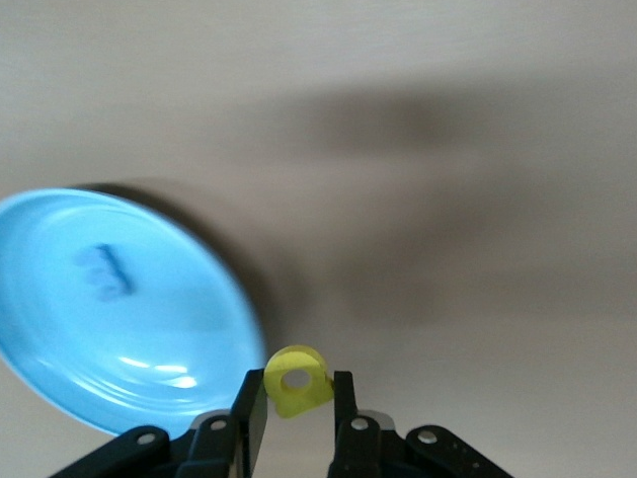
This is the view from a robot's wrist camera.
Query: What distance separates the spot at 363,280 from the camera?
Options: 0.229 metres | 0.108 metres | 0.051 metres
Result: 0.229 metres
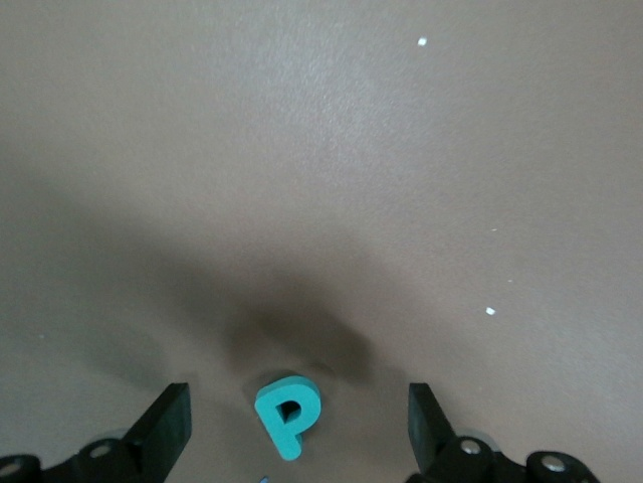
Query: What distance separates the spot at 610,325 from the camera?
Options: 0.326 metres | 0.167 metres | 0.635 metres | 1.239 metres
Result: 0.167 metres
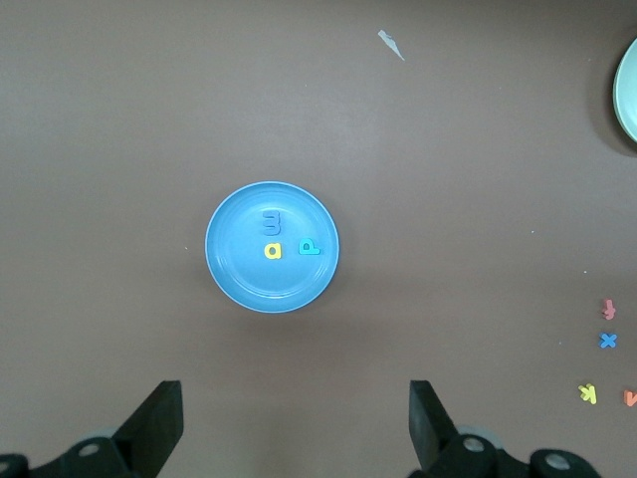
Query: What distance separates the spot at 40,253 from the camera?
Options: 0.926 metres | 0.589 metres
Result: 0.589 metres
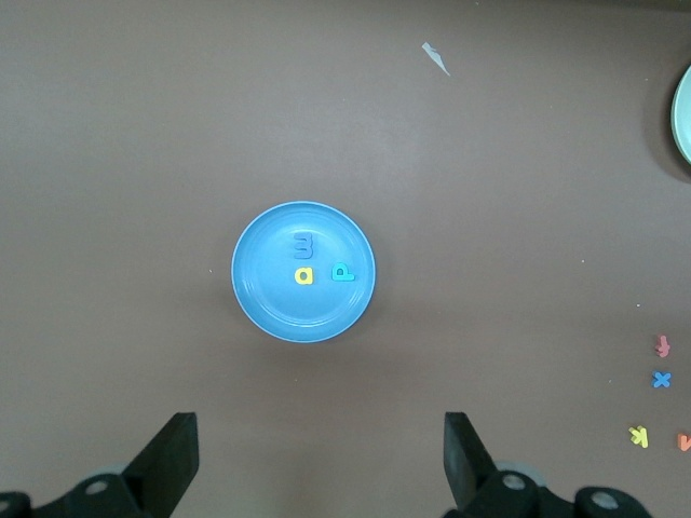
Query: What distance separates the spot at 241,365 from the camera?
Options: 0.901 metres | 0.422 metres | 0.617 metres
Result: 0.617 metres
